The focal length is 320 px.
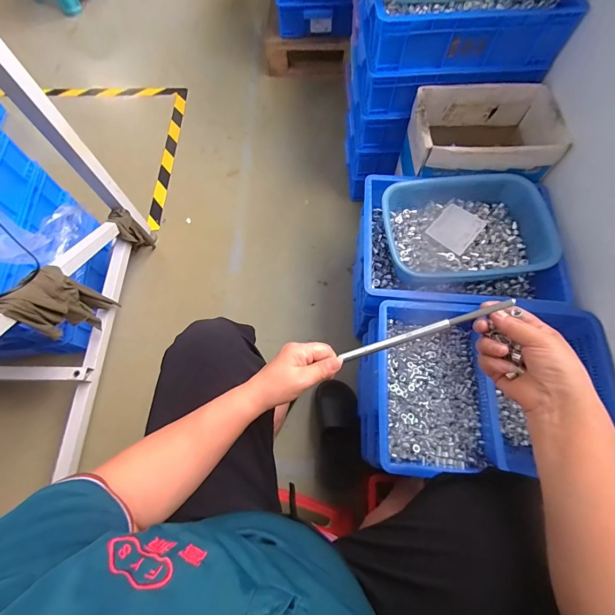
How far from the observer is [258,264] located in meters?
1.020

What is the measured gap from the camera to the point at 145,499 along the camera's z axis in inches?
13.14

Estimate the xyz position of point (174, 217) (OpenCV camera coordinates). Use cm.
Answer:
(-45.3, -30.5, 108.2)

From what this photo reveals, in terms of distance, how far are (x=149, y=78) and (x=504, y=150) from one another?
168.0 centimetres

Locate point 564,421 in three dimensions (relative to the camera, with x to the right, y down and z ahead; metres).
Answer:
(0.239, 0.106, 0.296)

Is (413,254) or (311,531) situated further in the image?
(413,254)

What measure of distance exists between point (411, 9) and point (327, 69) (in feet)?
2.665

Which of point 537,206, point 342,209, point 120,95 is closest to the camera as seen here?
point 537,206

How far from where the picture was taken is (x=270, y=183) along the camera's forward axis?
1.147 meters

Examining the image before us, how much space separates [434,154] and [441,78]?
0.218 m

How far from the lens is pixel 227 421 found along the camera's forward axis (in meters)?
0.374

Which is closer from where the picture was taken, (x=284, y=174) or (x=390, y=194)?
(x=390, y=194)

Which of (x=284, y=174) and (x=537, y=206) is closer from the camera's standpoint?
(x=537, y=206)

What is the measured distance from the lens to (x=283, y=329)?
0.951m

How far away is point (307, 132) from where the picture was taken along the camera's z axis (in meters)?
1.252

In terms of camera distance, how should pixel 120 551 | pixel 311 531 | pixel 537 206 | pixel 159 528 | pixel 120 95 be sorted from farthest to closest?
pixel 120 95 > pixel 537 206 > pixel 311 531 > pixel 159 528 > pixel 120 551

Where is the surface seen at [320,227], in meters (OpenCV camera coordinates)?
(0.043, -0.265, 1.046)

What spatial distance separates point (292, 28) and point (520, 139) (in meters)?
0.941

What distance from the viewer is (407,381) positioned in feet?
2.163

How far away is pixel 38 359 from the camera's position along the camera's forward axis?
0.830 metres

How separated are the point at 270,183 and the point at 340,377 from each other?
2.416ft

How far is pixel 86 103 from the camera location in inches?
48.44

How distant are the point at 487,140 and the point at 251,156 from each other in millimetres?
778
